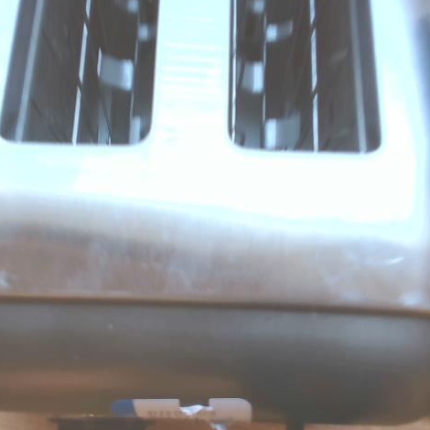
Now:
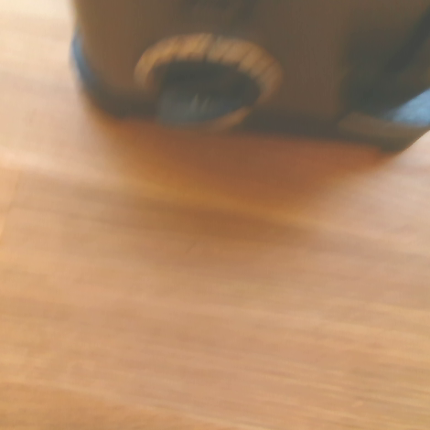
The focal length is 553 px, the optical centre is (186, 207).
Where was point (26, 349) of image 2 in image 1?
out of view
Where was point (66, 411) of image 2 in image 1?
out of view
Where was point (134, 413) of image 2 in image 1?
out of view
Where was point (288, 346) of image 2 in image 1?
out of view
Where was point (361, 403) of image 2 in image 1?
out of view
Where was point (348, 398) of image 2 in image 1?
out of view
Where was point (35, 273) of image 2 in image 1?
out of view
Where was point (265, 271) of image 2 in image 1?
out of view
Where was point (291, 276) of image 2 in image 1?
out of view
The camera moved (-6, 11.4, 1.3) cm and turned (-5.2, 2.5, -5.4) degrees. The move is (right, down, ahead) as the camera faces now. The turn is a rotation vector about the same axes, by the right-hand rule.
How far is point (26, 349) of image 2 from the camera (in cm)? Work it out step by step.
Match in image 1: out of view, so can't triangulate
Depth by eye ~ 25.3 cm
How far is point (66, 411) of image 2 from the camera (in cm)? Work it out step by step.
Match in image 1: out of view, so can't triangulate
Depth by eye ~ 24.9 cm
